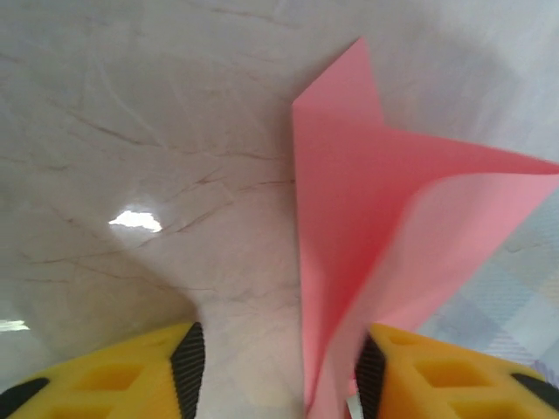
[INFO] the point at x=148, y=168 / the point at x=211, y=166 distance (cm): 1.2
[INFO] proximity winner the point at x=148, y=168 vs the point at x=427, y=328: point at x=148, y=168
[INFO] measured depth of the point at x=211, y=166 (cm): 7.0
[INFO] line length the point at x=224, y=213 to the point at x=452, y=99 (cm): 7.1
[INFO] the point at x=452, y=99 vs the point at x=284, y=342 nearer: point at x=452, y=99
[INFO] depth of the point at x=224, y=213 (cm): 7.9
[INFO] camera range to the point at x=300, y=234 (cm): 9.5
